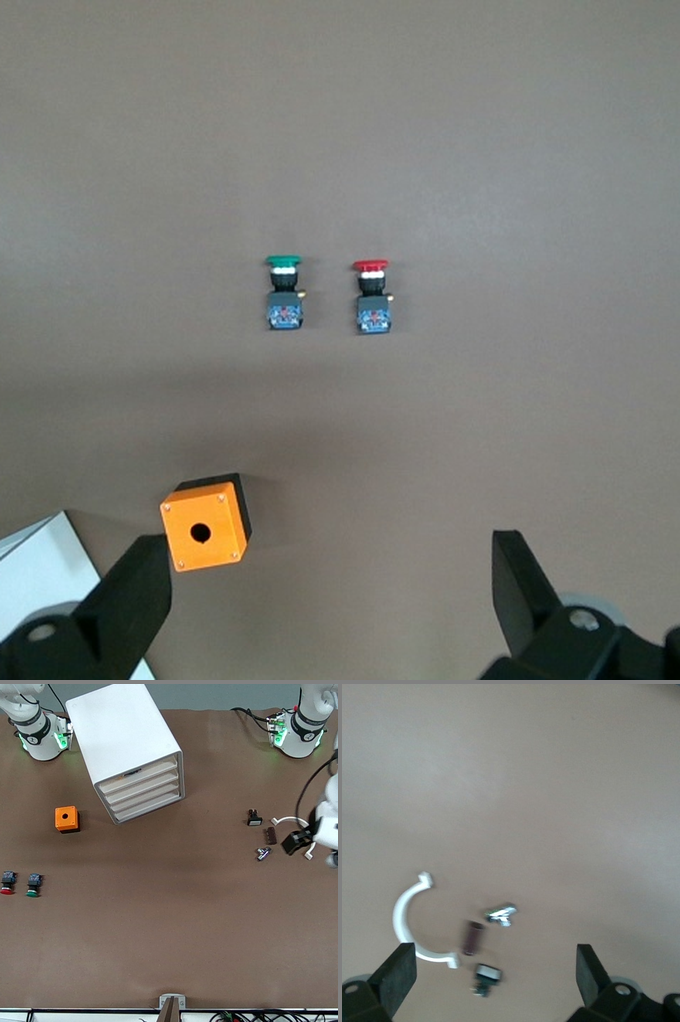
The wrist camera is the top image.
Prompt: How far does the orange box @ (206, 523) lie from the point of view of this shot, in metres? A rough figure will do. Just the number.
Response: 0.59

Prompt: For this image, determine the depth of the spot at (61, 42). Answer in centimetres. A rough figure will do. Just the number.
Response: 60

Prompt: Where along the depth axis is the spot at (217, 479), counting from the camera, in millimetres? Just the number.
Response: 644

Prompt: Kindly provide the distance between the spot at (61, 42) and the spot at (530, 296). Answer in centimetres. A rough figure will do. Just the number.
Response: 58

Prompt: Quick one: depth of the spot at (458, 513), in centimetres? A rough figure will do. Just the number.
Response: 64

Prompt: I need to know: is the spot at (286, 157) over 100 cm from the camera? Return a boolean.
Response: false

